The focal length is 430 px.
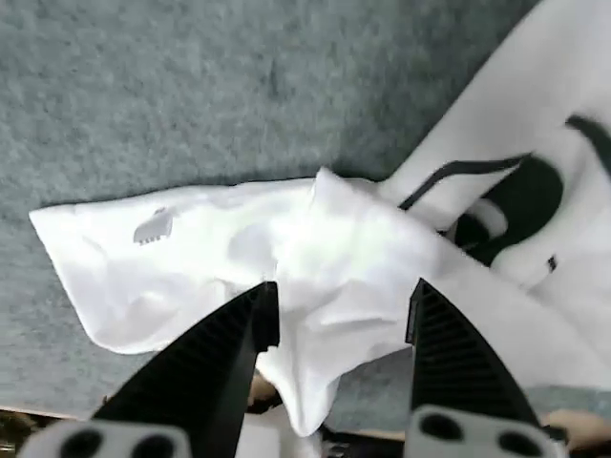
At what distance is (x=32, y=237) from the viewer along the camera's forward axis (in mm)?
194

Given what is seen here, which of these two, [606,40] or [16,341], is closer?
[606,40]

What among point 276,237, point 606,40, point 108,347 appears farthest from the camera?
point 108,347

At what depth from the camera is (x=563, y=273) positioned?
175 mm

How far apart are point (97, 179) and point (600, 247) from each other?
0.643 feet

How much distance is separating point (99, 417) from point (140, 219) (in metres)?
0.12

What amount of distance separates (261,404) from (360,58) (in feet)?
0.74

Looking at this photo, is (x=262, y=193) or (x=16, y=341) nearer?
(x=262, y=193)

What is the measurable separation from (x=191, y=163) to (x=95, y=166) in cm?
3.7

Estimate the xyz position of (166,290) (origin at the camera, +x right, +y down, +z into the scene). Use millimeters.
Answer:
(-62, 32, 212)

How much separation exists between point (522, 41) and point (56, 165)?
16.7cm

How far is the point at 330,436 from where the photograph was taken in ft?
1.00

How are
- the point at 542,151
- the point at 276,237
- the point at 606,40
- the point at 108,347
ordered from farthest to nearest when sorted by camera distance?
1. the point at 108,347
2. the point at 276,237
3. the point at 542,151
4. the point at 606,40

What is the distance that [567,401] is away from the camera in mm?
265

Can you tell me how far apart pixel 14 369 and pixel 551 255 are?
30.0 cm

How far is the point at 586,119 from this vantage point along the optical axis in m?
0.14

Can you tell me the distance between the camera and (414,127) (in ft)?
0.50

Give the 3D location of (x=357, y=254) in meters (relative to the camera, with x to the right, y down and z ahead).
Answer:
(0.026, 0.012, 0.179)

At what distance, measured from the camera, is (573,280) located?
17.6 cm

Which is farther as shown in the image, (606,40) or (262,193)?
(262,193)

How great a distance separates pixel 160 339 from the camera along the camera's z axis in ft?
0.73

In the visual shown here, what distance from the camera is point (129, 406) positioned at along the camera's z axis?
82mm

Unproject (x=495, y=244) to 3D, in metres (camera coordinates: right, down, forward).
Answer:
(0.080, 0.008, 0.175)
